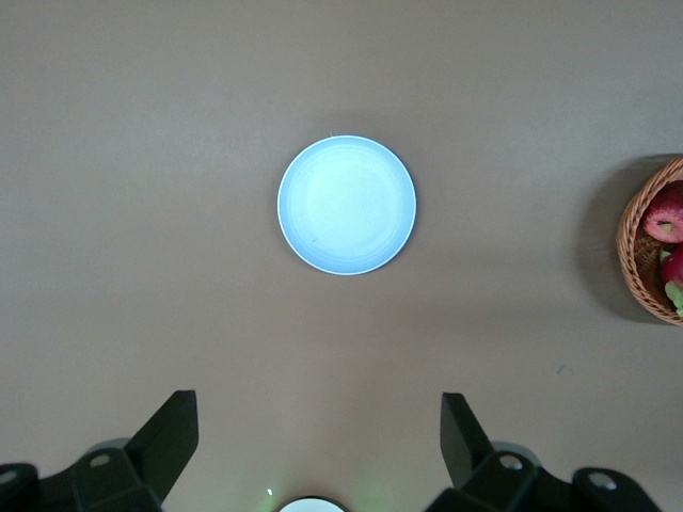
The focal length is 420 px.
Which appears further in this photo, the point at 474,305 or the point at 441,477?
the point at 441,477

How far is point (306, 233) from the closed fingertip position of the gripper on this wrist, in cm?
46.4

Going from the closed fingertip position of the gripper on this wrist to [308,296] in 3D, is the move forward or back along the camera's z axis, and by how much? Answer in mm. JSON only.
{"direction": "forward", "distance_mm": 475}

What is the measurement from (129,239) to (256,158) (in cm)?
23.6

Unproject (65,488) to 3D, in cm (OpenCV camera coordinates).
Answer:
(-6.8, 5.6, 10.0)

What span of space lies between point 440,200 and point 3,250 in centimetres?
68.2

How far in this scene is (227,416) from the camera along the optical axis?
26.59 inches

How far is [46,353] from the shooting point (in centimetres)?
67.0

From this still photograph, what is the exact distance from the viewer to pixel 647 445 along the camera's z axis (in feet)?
2.151

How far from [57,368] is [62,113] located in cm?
40.5

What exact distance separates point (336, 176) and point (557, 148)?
0.321 m

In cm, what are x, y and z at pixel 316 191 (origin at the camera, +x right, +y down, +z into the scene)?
(-4.2, -10.2, 61.1)

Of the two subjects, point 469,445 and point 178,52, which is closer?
point 469,445

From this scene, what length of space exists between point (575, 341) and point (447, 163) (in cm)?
33.9

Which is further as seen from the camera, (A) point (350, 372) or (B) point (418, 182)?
(A) point (350, 372)

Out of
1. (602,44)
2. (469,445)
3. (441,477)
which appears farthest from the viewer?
(441,477)

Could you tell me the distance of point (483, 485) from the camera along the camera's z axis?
0.095m

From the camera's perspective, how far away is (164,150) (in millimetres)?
614

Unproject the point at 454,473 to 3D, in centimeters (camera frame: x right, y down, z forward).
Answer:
(3.4, 6.7, 13.0)

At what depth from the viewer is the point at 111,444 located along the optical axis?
0.691 metres

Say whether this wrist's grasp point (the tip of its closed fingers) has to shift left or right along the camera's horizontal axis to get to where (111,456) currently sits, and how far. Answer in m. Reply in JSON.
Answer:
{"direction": "left", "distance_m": 0.050}

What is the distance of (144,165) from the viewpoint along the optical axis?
2.028ft

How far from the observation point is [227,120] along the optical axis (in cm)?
60.3

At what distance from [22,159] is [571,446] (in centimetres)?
96.8

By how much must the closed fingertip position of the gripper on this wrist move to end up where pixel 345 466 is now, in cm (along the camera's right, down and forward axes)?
(1.1, 27.9, 51.7)

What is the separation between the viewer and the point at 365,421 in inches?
26.29

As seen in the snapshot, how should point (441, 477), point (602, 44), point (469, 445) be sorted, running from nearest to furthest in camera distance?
point (469, 445), point (602, 44), point (441, 477)
